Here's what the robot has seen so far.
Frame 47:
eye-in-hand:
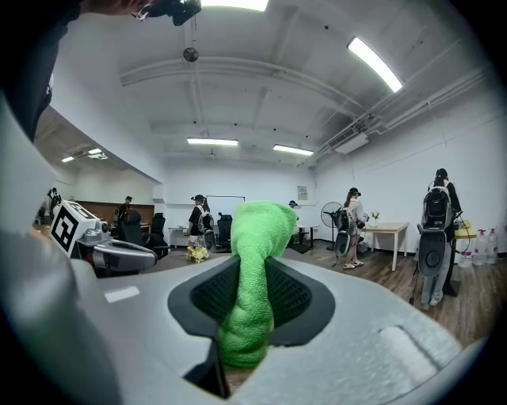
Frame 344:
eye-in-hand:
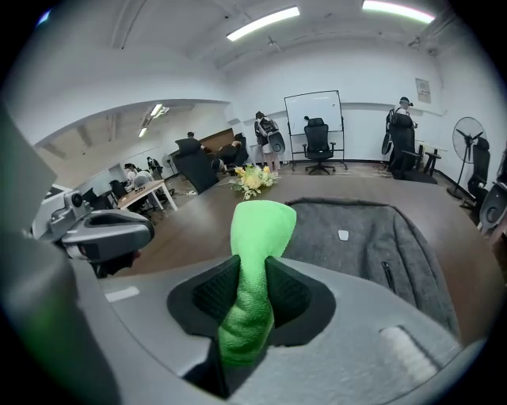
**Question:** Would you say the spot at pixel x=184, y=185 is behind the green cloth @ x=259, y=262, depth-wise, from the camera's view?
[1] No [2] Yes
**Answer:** 2

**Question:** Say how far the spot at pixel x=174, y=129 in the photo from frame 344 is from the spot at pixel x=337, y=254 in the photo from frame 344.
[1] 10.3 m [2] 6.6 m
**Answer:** 2

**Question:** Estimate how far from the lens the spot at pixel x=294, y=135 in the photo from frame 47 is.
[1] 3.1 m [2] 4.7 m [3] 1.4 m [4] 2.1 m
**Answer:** 1

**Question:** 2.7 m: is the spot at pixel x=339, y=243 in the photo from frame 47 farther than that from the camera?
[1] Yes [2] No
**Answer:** 2

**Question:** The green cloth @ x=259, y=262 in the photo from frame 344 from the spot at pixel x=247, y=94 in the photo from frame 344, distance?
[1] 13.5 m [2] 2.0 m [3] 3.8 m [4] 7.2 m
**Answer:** 3

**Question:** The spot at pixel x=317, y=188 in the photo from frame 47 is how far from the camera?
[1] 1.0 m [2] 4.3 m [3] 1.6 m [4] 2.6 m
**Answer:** 2

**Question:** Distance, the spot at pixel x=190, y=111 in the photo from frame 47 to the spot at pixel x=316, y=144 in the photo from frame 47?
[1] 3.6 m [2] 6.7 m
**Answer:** 1

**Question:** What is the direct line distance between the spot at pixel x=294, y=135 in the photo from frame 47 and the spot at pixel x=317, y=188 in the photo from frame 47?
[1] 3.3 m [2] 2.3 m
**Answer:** 2

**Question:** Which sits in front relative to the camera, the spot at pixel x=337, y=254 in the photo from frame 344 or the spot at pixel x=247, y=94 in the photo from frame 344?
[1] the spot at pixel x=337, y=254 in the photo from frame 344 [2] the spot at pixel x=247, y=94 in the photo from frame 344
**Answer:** 1

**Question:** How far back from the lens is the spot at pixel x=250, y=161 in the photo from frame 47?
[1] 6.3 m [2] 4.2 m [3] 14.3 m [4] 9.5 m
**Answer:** 2

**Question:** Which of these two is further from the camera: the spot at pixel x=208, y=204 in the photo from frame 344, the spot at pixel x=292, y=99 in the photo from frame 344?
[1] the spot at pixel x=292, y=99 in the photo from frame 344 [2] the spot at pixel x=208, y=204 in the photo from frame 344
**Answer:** 1

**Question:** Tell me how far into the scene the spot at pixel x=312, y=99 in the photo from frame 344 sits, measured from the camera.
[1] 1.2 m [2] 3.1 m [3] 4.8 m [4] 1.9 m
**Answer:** 4

